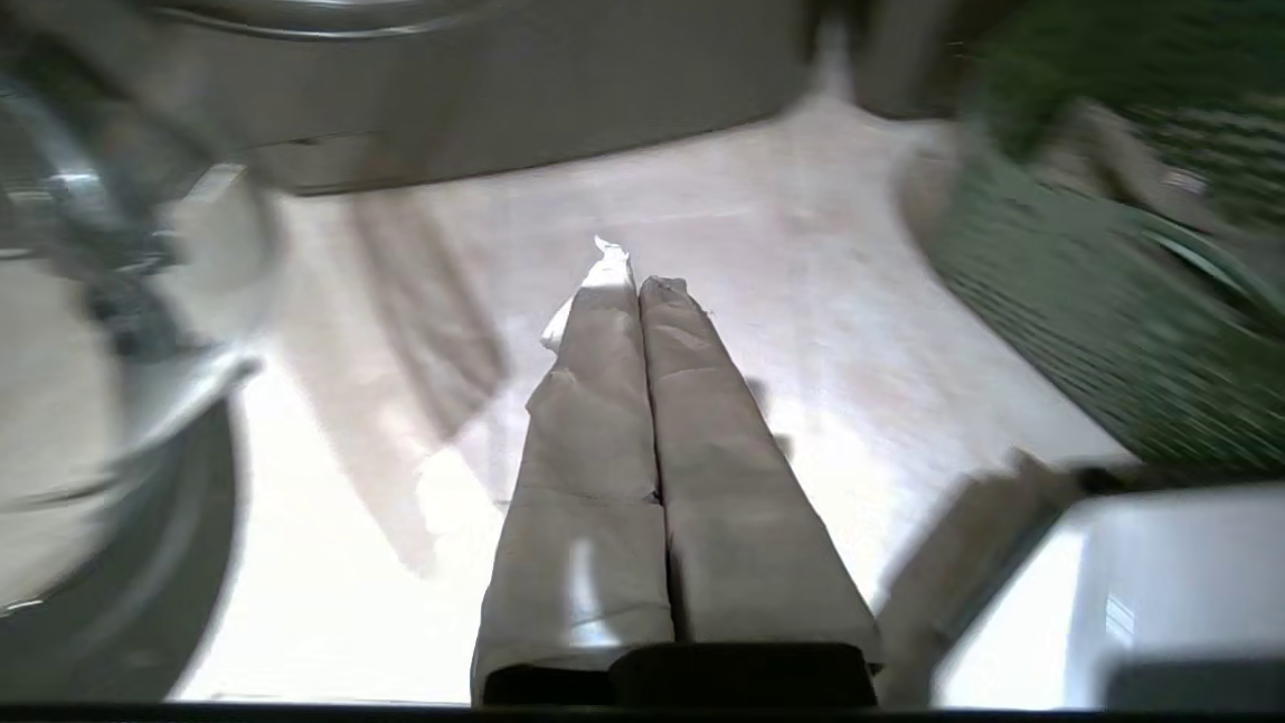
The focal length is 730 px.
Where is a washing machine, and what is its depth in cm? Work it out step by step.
Location: (437, 47)
Edge pixels: (206, 54), (809, 54)
Size in pixels = 809 − 206 = 603 px
Actual size ≈ 51.5 cm
Distance from the camera = focal length × actual size ÷ size in pixels = 730 × 51.5 ÷ 603 = 62.3 cm
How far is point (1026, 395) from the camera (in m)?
0.703
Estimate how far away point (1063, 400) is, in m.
0.692
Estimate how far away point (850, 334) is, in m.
0.754
